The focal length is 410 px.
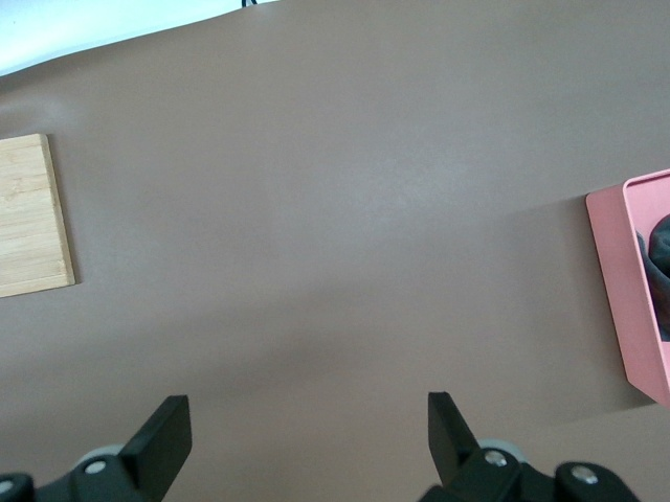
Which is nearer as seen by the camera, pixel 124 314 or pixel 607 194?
pixel 607 194

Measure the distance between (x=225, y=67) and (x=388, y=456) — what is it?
65.5cm

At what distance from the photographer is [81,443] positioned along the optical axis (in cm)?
64.8

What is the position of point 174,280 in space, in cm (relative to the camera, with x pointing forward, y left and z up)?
(63.4, 25.6, -4.4)

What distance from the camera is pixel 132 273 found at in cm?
63.5

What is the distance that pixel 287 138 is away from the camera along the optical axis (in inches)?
24.34

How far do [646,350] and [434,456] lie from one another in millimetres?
560

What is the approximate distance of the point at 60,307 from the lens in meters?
0.64

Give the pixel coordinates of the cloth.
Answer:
[660,246]

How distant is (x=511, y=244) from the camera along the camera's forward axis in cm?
61.2

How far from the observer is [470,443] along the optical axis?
0.375 feet

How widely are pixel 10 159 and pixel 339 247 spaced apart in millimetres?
525

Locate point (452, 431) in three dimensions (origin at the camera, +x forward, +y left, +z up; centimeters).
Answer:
(12.0, -3.4, -5.3)

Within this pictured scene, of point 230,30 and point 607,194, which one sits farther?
point 230,30

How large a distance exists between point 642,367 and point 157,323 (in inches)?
28.20

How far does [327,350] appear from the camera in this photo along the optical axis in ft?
2.06

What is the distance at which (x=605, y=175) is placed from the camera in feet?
1.98
